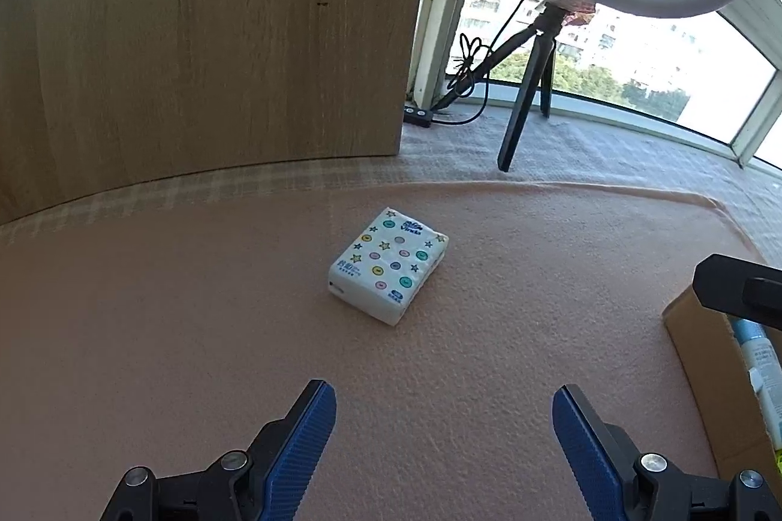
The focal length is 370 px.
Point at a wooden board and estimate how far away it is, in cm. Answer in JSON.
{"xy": [250, 27], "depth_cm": 21.6}
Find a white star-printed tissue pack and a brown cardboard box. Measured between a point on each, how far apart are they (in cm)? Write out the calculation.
White star-printed tissue pack: at (394, 255), depth ≈ 23.9 cm
Brown cardboard box: at (700, 333), depth ≈ 25.1 cm
Difference in the image plane ≈ 25.3 cm
Depth difference = 25.1 − 23.9 = 1.2 cm
Total distance = √(difference in the image plane² + depth difference²) = √(25.3² + 1.2²) = 25.3 cm
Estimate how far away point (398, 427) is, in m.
0.202
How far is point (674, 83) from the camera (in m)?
0.554
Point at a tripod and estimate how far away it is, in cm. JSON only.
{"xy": [547, 25], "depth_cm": 32.3}
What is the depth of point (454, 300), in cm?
26.5
